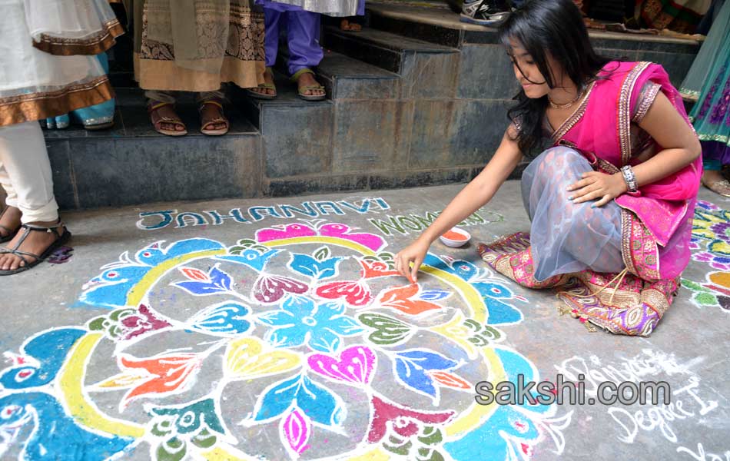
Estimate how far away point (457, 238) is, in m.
2.102
